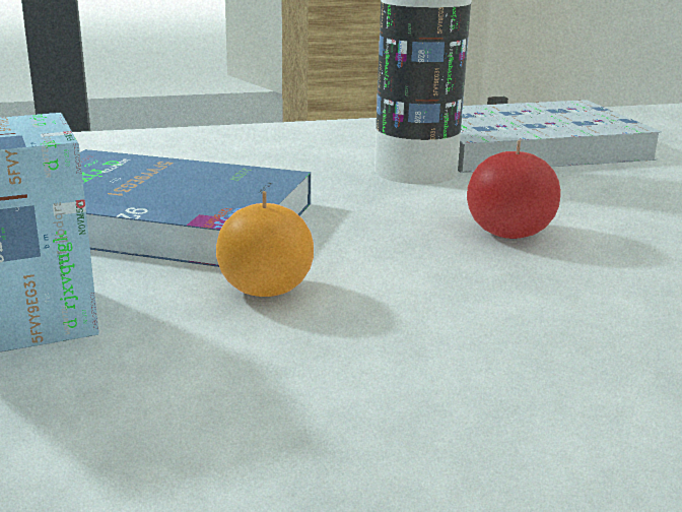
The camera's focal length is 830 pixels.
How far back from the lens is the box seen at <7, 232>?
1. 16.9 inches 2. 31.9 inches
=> 1.
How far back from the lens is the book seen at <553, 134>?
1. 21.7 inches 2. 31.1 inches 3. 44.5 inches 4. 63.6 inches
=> 2.
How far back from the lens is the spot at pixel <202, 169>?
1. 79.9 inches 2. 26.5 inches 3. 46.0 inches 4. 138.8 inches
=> 2.
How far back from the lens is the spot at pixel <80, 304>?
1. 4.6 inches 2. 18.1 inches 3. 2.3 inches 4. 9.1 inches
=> 2.
